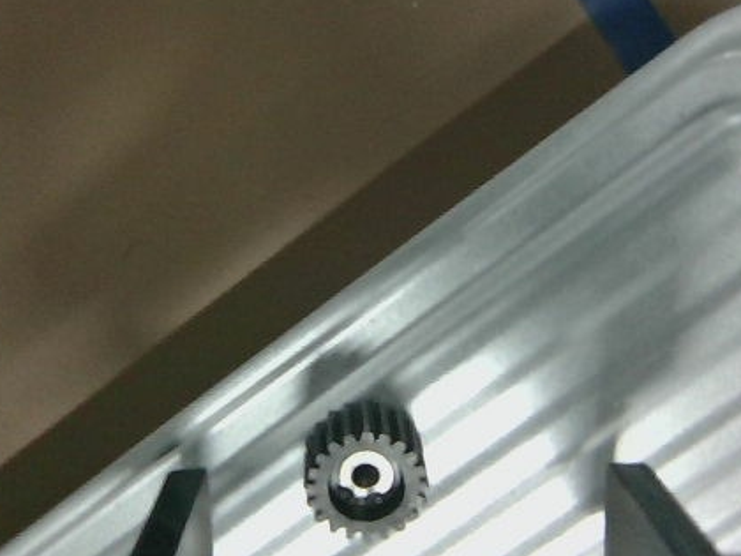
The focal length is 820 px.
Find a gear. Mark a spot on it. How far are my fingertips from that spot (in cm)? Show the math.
Where the fingertips would meet: pixel (404, 500), depth ≈ 16.0 cm
Gear: pixel (366, 470), depth ≈ 14.2 cm
Ahead = object depth − fingertip depth = 14.2 − 16.0 = -1.8 cm
Right of the fingertips ≈ -0.8 cm
Down from the fingertips ≈ -1.2 cm
Distance = √(ahead² + right² + down²) = √((-1.8)² + (-0.8)² + (-1.2)²) = 2.3 cm
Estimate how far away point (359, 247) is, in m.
0.147
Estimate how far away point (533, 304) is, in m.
0.147
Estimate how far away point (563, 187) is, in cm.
14.3
